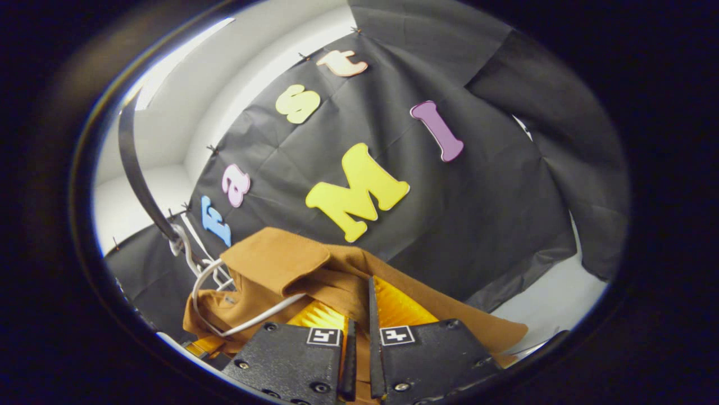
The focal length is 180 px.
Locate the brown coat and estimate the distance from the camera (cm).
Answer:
[292,270], 10.8 cm

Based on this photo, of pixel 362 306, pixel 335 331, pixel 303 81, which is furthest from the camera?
pixel 303 81

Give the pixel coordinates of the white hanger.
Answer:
(253, 321)

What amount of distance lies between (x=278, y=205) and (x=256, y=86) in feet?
3.273

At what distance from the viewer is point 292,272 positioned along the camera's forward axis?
107 millimetres

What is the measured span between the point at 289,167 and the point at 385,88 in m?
0.585

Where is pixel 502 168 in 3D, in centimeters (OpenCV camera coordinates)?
(64.5, -19.9, 61.6)

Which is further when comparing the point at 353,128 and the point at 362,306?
the point at 353,128

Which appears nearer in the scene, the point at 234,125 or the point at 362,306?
the point at 362,306

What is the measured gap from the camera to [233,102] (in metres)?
0.833

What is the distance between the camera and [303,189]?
709 millimetres

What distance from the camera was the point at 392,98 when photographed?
0.635m

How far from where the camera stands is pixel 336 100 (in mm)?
671

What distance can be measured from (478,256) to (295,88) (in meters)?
1.311

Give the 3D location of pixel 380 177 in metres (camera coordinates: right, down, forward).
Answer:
(0.072, -0.127, 0.675)

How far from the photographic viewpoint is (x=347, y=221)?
701 millimetres

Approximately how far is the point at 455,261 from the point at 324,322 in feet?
2.698

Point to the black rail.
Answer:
[135, 169]

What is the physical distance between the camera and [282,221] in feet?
2.360

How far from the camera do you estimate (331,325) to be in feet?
0.243
